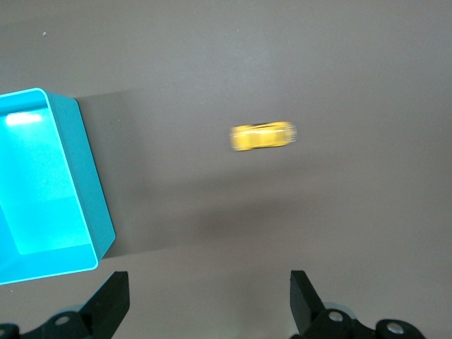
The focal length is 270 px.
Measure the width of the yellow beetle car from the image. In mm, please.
46
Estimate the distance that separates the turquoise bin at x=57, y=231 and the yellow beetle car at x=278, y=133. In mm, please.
508
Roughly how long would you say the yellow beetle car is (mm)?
126
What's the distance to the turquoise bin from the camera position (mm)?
584
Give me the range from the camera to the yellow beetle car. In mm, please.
520
